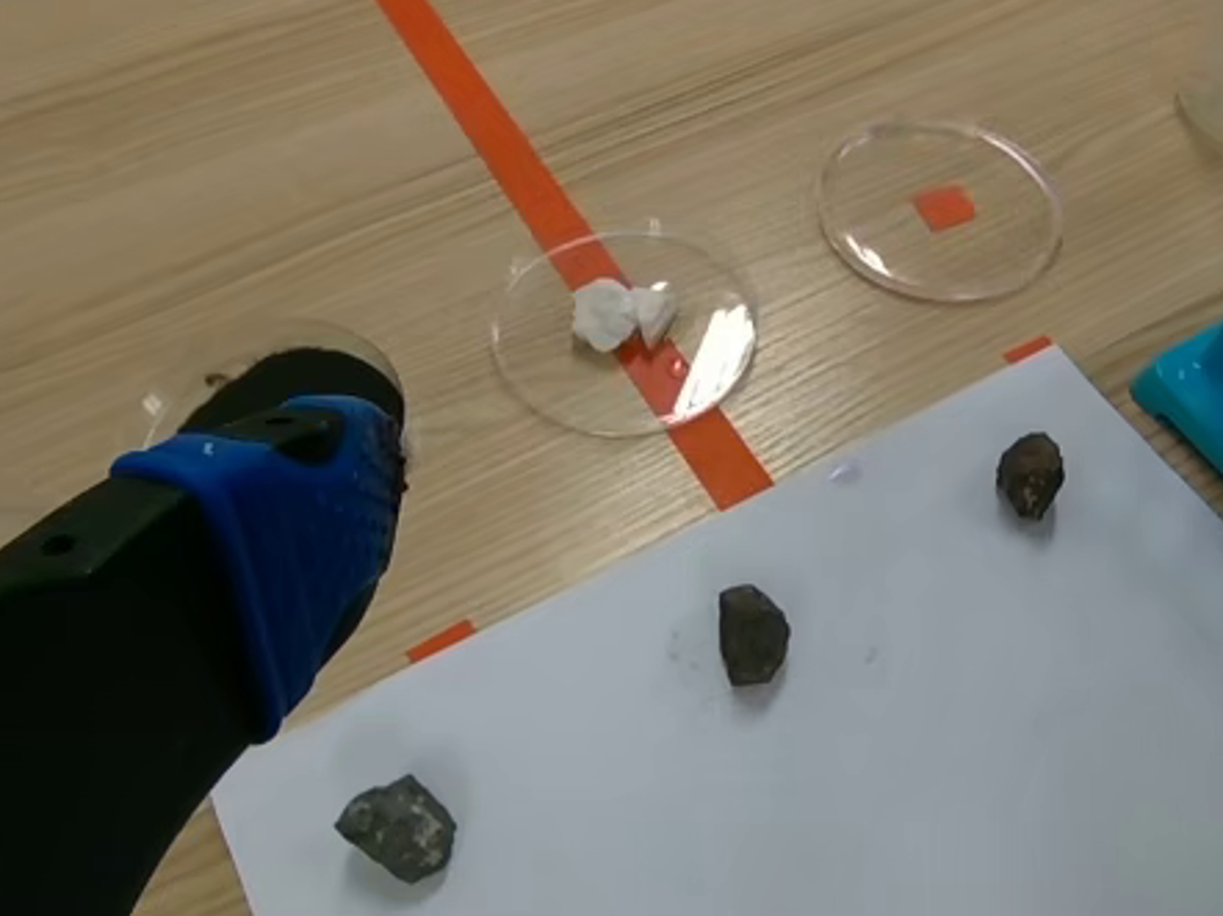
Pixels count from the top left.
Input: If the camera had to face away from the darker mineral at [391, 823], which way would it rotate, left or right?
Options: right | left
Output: right
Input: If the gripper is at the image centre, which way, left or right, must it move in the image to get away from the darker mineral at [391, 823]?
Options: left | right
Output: right
